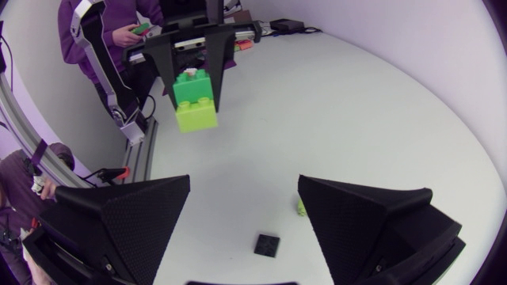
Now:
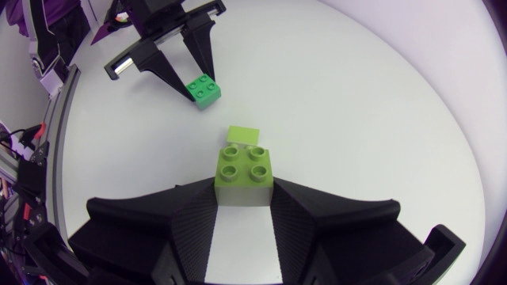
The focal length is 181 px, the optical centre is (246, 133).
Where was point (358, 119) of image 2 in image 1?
[396, 182]
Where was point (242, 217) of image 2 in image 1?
[303, 257]
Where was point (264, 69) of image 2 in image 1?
[326, 142]
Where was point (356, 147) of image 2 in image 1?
hidden
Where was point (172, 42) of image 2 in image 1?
[246, 110]
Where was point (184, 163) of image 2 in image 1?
[265, 219]
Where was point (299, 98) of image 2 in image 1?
[352, 169]
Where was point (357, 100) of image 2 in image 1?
[397, 165]
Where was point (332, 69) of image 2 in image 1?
[379, 136]
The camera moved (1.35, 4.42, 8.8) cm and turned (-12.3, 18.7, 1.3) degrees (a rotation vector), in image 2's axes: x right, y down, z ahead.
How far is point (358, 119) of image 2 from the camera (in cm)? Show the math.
Match in image 1: (396, 182)
Lens distortion: too large to triangulate
Depth by eye ~ 23.1 cm
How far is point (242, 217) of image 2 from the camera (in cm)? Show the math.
Match in image 1: (303, 257)
Lens distortion: too large to triangulate
Depth by eye ~ 16.8 cm
